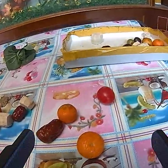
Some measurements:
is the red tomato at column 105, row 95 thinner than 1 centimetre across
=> no
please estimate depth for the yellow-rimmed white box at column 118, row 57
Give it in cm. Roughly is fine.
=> Maybe 33 centimetres.
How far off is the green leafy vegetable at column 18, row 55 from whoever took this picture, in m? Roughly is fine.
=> Close to 0.40 metres.
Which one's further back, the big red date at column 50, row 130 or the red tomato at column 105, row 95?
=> The red tomato is further away.
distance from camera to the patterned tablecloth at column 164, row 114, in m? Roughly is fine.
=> About 0.22 metres.
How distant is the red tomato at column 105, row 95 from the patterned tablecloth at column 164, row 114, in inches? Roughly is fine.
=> Just about 4 inches.
